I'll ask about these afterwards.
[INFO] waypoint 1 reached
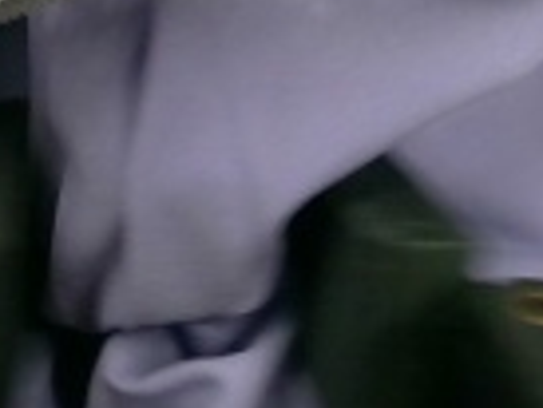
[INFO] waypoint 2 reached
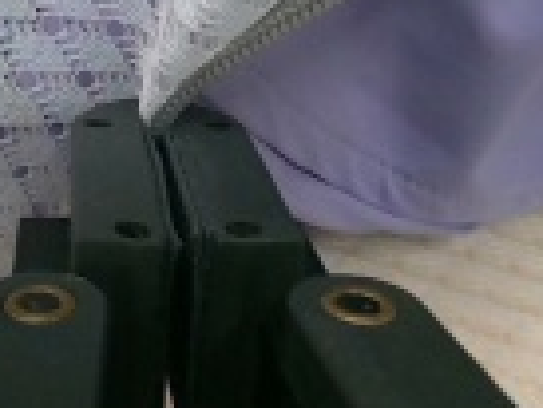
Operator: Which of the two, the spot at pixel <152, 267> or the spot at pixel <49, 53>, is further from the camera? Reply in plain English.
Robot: Farther: the spot at pixel <49, 53>
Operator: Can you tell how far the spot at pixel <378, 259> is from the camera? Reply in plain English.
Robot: It's 14.3 cm away.
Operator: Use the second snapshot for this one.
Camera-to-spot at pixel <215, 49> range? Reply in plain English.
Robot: About 10.1 cm.
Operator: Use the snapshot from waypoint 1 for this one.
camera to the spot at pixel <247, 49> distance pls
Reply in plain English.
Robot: Roughly 8.5 cm from the viewpoint.
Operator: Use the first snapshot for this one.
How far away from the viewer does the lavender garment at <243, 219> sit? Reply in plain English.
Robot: Roughly 8.8 cm from the viewpoint.
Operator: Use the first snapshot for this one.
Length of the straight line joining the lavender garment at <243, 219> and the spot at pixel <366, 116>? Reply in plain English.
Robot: Just about 1.6 cm.
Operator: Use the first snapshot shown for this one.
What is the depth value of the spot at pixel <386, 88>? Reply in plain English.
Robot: About 8.4 cm.
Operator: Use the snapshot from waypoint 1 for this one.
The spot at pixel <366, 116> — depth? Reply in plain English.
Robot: I'd estimate 8.5 cm.
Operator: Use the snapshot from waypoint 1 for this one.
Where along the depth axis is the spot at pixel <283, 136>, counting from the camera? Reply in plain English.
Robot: Close to 8.5 cm.
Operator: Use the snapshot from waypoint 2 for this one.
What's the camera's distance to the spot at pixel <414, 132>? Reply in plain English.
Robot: Roughly 13.0 cm.
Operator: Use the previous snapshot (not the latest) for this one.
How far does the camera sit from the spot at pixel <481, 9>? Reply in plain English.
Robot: 8.3 cm, roughly.
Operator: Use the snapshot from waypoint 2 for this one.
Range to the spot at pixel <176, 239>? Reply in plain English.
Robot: Roughly 8.5 cm.
